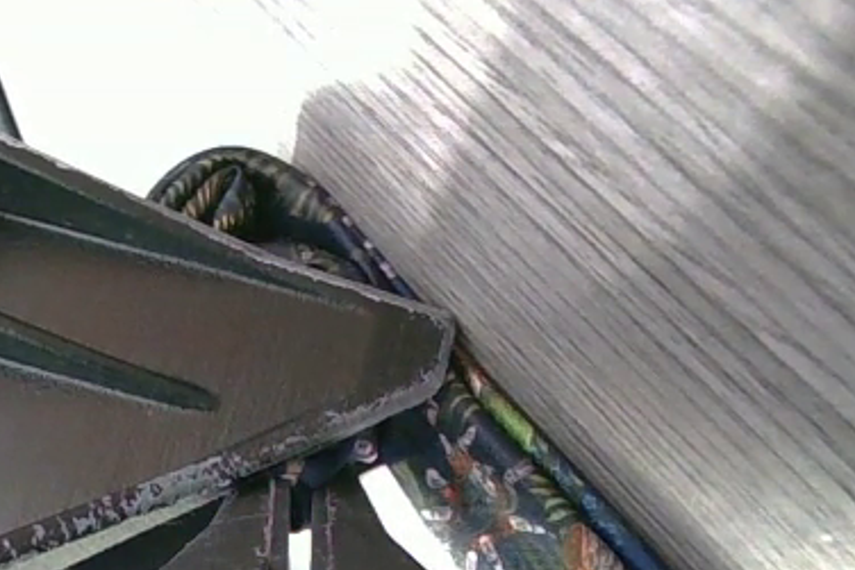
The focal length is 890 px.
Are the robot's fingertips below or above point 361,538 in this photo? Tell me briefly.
In the photo, the robot's fingertips are above point 361,538.

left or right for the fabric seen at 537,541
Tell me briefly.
The lateral correction needed for the fabric seen at 537,541 is to the right.

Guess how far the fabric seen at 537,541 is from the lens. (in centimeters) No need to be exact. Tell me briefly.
The fabric seen at 537,541 sits 13 centimeters from the camera.

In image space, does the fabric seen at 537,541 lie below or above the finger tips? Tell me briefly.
The fabric seen at 537,541 appears below the finger tips in the picture.

